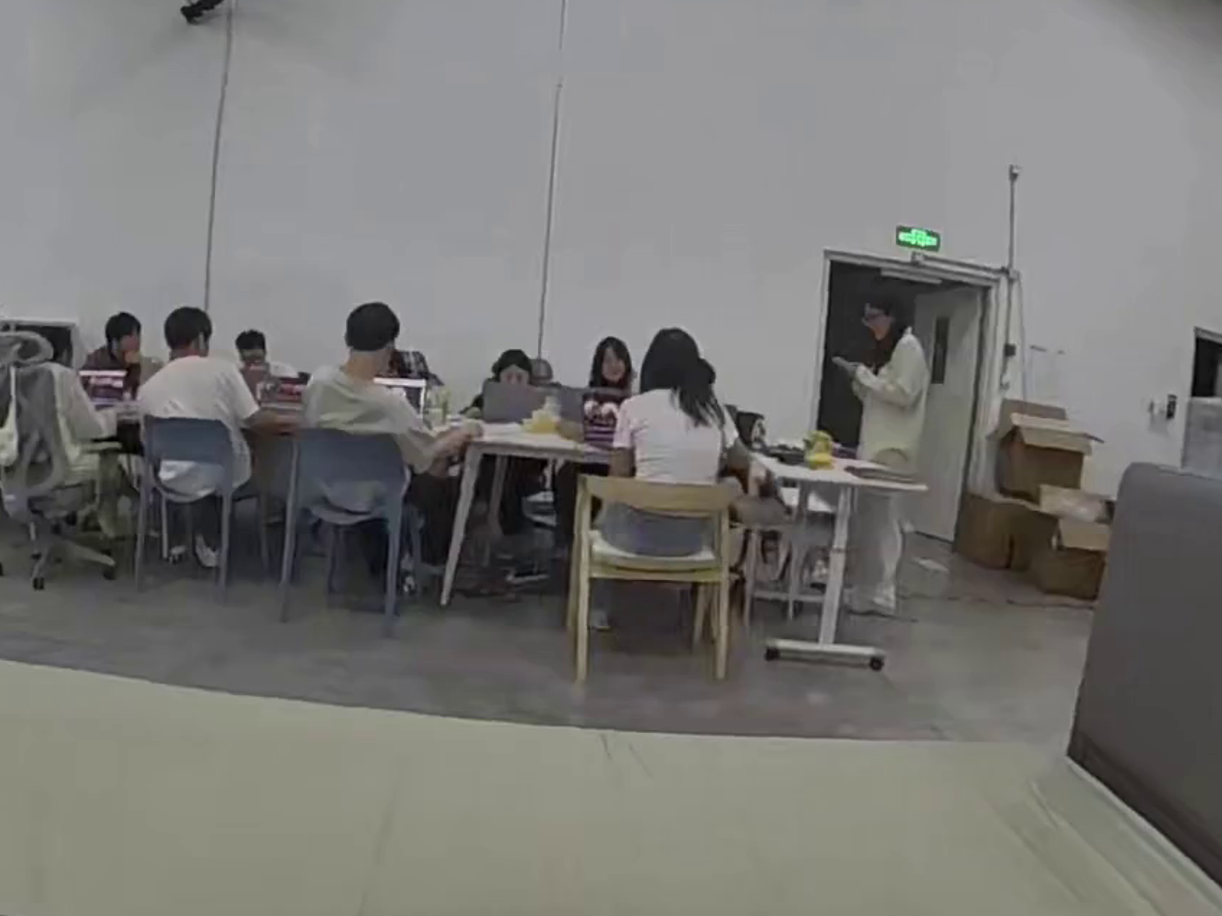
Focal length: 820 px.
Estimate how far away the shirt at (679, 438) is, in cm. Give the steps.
Real size ≈ 38.9 cm
Endpoints: (614, 430), (725, 444)
Size in the image = √((725 − 614)² + (444 − 430)²) = 112 px
Distance = focal length × real size ÷ size in the image = 820 × 38.9 ÷ 112 = 284.8 cm
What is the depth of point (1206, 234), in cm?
543.5
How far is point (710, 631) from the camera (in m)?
3.424
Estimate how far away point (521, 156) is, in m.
5.527
